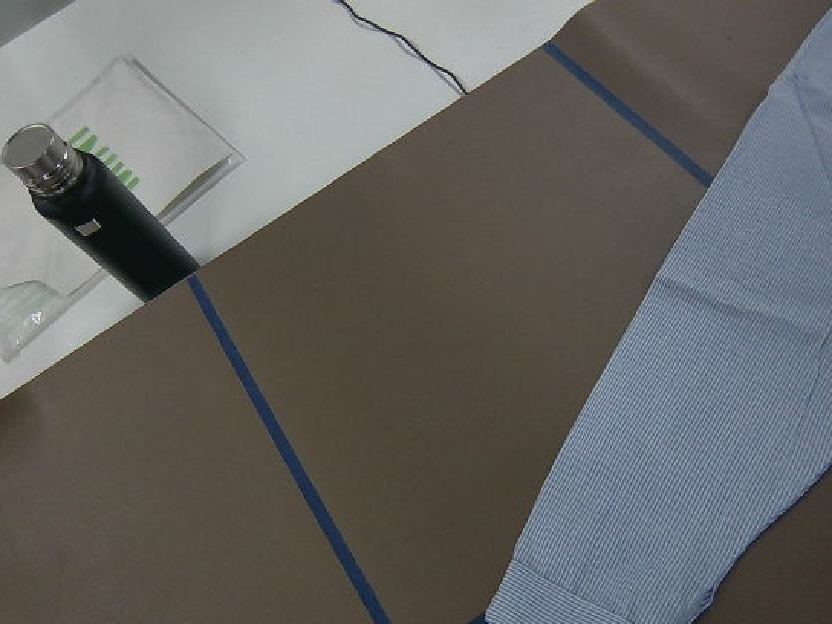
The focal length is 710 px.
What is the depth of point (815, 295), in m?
0.523
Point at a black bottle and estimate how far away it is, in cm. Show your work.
Position in the image: (75, 191)
Endpoints: (69, 237), (122, 184)
Apparent span = sqrt((122 - 69)^2 + (237 - 184)^2) = 75 px
True span: about 6.6 cm
Distance from the camera = focal length * true span / apparent span = 710 * 6.6 / 75 = 62.5 cm
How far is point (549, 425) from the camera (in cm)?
52.4
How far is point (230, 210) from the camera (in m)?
0.819
